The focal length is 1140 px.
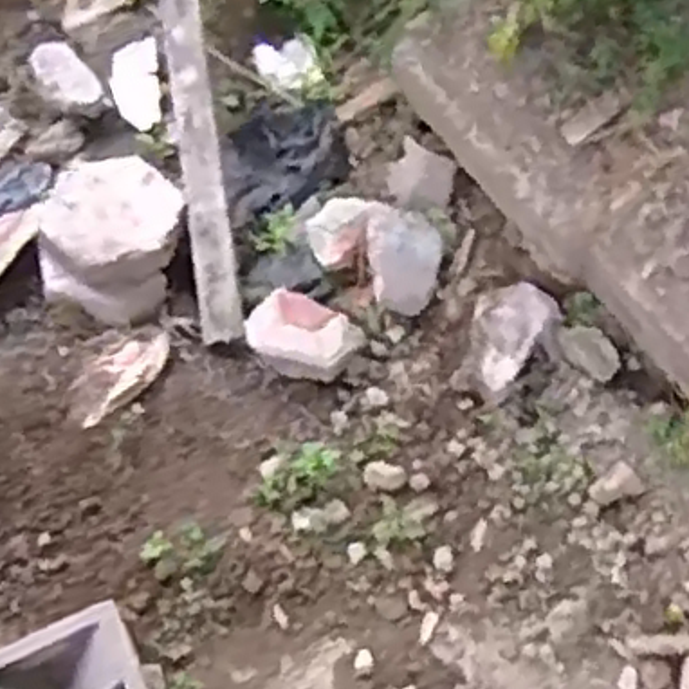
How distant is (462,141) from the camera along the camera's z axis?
1570 mm

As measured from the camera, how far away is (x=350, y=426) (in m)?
1.627

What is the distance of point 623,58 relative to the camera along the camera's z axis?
147.0 centimetres

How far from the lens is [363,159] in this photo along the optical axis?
5.812 ft

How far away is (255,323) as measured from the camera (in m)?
1.680

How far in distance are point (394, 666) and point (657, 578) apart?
360 millimetres

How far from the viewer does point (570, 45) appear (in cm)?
147.7

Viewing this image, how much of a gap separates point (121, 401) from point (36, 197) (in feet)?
1.280

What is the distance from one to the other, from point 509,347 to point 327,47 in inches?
22.99

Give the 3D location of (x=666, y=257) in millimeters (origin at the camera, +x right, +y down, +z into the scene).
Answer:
(410, -111, 1434)

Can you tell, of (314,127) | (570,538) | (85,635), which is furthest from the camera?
(314,127)

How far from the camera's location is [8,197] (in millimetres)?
1797

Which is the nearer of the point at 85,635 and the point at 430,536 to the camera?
the point at 85,635

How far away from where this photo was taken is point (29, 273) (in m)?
1.635

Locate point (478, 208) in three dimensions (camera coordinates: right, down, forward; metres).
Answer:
(0.208, -0.210, 1.742)

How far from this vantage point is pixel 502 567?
153.8 cm

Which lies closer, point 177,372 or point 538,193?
point 538,193

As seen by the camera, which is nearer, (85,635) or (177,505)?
(85,635)

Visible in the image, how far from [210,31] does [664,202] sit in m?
0.810

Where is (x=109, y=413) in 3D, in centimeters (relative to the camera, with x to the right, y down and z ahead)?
(-32.5, 9.5, 159.9)

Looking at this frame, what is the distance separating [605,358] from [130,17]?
99.7 centimetres

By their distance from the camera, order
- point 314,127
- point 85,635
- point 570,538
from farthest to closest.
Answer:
point 314,127 > point 570,538 > point 85,635

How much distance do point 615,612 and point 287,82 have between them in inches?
37.59
